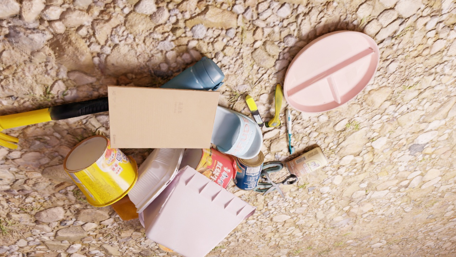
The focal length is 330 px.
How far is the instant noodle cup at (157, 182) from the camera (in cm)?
80.0
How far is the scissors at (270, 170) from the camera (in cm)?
103.6
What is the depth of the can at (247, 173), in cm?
91.5
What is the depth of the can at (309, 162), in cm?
98.0
